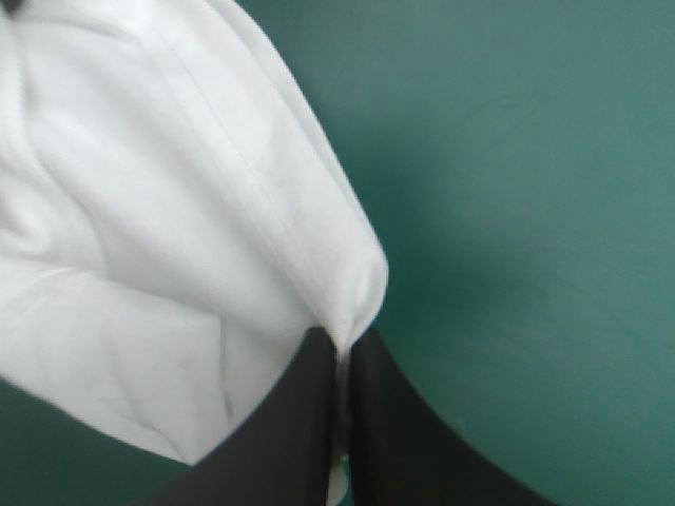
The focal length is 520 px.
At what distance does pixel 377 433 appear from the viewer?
77 mm

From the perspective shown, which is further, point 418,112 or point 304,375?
point 418,112

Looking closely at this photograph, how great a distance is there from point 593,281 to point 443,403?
0.063 metres

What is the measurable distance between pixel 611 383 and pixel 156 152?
0.159 metres

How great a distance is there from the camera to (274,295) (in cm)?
14.6

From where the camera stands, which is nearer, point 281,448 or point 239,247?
point 281,448

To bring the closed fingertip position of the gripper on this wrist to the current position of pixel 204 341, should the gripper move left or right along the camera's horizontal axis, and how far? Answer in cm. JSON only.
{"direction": "left", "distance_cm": 4.1}

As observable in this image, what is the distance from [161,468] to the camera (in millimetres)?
190

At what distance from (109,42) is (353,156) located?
2.95 inches

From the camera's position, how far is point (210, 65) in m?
0.143

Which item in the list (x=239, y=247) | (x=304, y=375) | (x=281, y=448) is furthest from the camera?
(x=239, y=247)

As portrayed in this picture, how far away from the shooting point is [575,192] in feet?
0.517

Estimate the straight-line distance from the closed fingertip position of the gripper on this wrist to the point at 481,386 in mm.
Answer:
74

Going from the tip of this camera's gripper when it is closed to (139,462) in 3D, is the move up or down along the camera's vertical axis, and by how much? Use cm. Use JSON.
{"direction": "down", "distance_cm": 5.3}

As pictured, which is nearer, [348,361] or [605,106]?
[348,361]

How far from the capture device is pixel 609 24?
144 mm

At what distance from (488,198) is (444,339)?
49mm

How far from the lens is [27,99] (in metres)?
0.147

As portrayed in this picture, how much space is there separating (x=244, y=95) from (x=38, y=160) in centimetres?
6.1

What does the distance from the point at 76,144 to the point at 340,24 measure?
8.2 centimetres

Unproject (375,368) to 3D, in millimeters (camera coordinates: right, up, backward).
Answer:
(7, -26, -97)

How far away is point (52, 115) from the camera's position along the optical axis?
147 millimetres

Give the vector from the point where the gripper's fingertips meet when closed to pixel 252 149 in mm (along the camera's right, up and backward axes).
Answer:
(-24, 54, -20)

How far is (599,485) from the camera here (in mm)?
179

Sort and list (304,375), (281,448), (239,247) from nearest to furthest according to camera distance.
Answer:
(281,448) < (304,375) < (239,247)

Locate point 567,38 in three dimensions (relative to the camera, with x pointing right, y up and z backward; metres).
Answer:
(0.064, 0.053, -0.146)

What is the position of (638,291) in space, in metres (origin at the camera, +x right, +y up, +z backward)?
(0.094, -0.020, -0.163)
